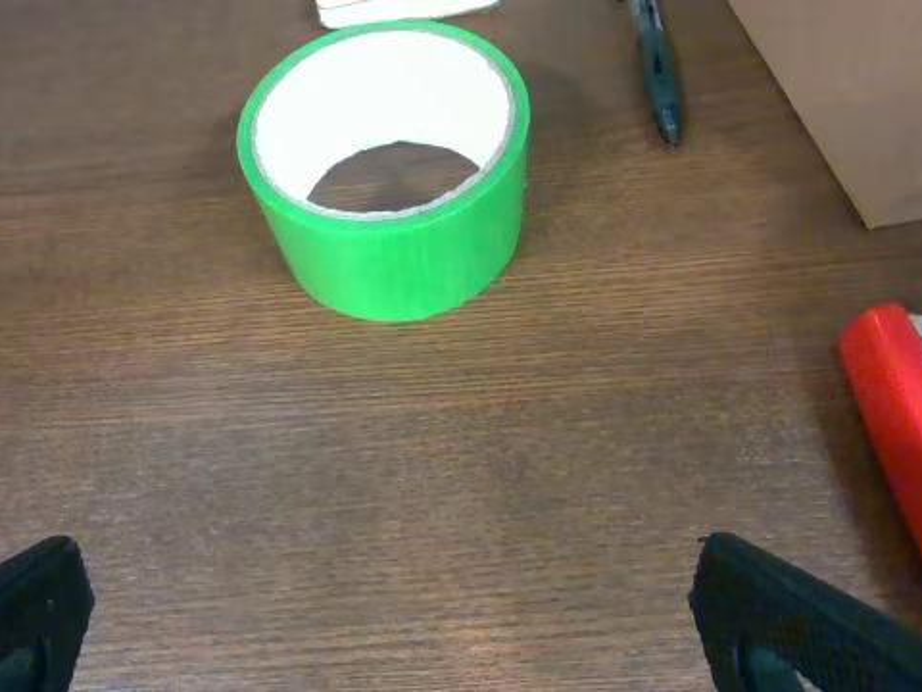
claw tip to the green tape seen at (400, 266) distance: 11 centimeters
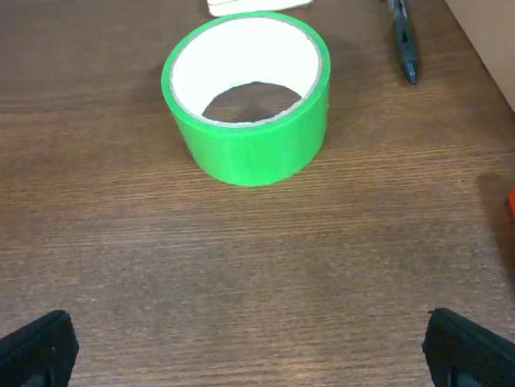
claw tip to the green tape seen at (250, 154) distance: 10 centimeters
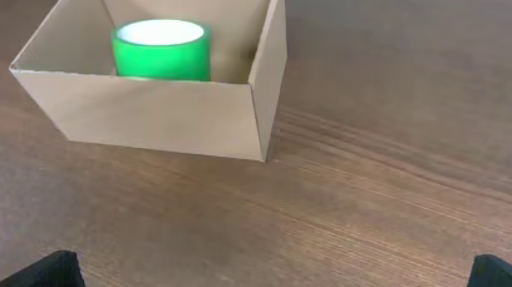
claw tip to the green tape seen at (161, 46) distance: 28 centimeters
